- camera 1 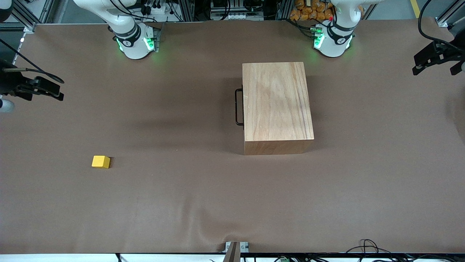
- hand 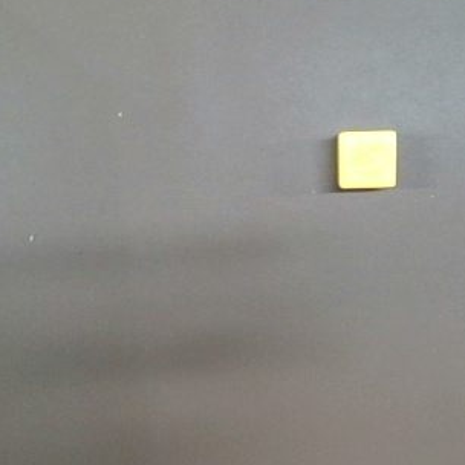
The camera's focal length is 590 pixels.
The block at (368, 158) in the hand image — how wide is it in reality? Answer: ~5.5 cm
